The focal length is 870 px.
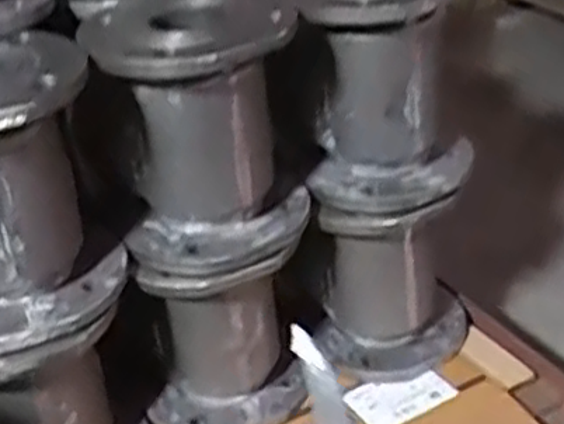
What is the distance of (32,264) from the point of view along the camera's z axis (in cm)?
69.9

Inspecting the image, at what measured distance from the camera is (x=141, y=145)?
0.74m

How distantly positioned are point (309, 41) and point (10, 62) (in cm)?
25.3

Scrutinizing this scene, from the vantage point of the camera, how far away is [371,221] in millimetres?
820

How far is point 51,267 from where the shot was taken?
72.4 cm

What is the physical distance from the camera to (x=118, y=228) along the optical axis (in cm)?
79.3

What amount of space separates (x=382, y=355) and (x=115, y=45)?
1.497 ft

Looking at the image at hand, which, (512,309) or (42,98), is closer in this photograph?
(42,98)

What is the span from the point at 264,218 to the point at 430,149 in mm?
177

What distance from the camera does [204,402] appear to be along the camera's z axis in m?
0.90

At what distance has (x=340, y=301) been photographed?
0.93m

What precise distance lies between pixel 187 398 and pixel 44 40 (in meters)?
0.39

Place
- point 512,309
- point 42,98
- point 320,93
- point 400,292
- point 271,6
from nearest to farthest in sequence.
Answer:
1. point 42,98
2. point 271,6
3. point 320,93
4. point 400,292
5. point 512,309

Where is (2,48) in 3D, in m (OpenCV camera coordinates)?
(-0.217, -0.127, 0.692)

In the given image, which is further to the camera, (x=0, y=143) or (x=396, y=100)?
(x=396, y=100)

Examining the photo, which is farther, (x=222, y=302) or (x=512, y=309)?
(x=512, y=309)

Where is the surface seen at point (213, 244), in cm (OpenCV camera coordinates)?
(-6.0, 2.9, 77.2)

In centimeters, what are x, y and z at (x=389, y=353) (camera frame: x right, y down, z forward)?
(11.7, 15.4, 94.8)

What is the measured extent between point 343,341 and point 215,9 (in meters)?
0.40

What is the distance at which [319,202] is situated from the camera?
84.7 cm

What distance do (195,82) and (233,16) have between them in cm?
8.5

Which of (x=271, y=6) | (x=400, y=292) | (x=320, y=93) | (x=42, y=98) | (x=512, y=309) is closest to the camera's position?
(x=42, y=98)

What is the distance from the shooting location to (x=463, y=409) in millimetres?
871
